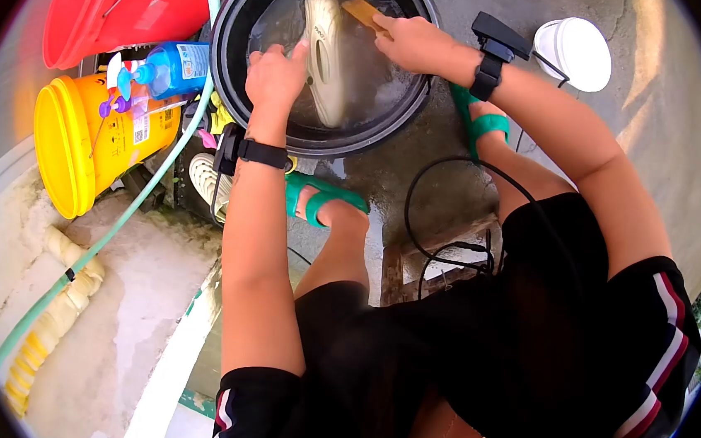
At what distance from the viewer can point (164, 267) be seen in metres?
0.53

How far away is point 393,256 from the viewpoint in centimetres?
71.8

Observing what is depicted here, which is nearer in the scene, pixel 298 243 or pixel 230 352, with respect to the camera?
pixel 230 352

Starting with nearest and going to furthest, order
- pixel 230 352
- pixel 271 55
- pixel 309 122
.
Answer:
pixel 230 352 → pixel 271 55 → pixel 309 122

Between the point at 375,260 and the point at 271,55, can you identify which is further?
the point at 375,260

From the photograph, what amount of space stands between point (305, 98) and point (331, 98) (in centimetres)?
8.4

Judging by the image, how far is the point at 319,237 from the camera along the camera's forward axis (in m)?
0.77

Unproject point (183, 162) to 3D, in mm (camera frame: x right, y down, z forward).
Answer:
(-524, -177, 660)

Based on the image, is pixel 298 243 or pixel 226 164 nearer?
pixel 226 164

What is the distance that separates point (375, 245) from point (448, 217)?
0.24 meters

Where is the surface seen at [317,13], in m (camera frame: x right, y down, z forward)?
(-0.052, -0.326, 0.306)

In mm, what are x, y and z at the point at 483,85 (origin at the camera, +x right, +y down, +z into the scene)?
(137, -138, 210)

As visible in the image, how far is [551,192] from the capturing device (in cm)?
23.6

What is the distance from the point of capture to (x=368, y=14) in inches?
12.44

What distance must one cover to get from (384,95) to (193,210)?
26.96 inches

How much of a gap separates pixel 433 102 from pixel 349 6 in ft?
1.00

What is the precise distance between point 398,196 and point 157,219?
0.76 meters

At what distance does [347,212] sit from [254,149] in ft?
1.16

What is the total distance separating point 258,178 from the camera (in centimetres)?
27.3

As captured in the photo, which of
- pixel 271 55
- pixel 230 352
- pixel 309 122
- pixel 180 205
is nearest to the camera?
pixel 230 352

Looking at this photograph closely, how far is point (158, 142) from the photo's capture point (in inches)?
20.06

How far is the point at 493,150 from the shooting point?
44.2cm

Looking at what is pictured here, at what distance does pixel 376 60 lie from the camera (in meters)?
0.39
